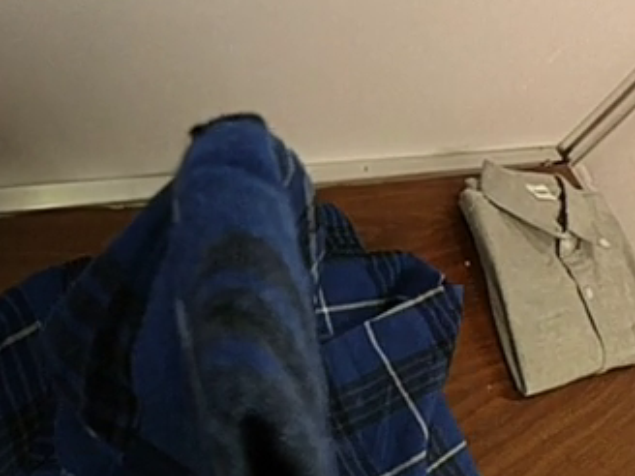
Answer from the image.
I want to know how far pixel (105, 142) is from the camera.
Around 45.1 cm.
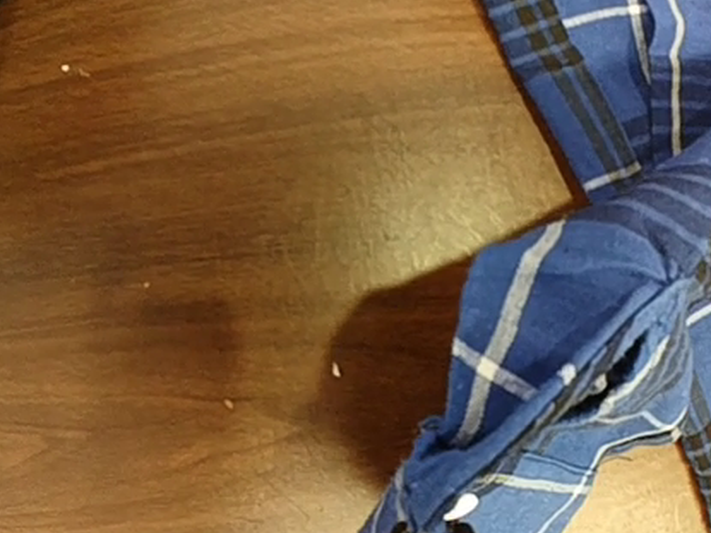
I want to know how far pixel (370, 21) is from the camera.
Around 20.1 cm.
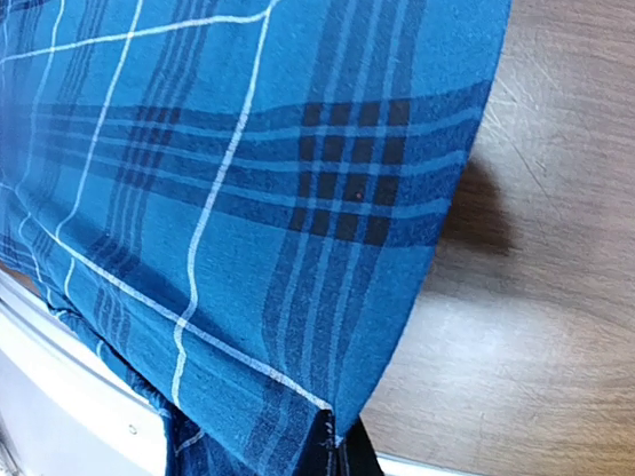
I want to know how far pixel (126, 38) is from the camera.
Around 19.2 cm.
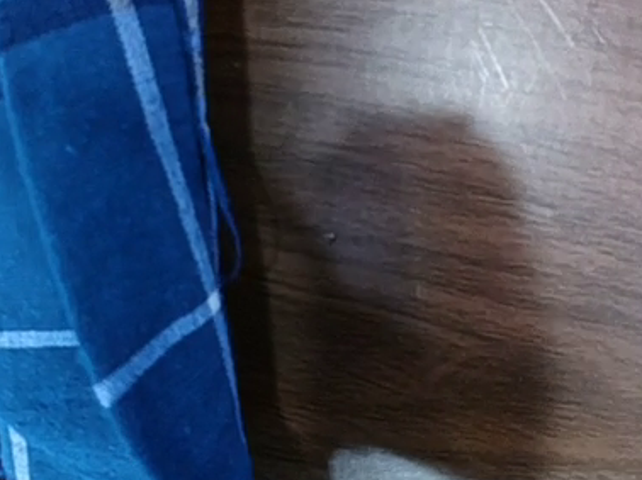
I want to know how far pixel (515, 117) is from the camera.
Around 10.0 cm.
